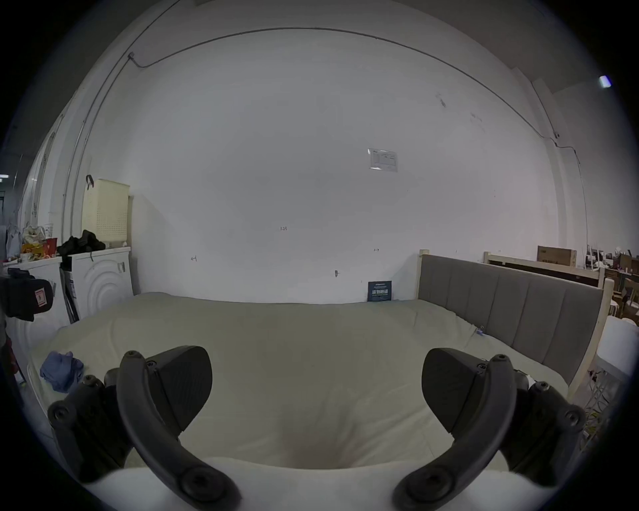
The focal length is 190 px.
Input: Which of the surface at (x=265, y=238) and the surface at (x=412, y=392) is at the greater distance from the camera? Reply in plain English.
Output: My answer is the surface at (x=265, y=238).
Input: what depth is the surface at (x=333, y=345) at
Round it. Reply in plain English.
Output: Estimated at 66 cm.
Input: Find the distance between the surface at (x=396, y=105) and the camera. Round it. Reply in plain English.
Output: 113 cm.
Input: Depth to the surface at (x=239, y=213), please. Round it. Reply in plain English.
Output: Estimated at 113 cm.
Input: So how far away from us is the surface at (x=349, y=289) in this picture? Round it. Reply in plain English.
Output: About 124 cm.
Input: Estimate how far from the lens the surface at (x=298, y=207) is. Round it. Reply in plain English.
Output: It's 116 cm away.
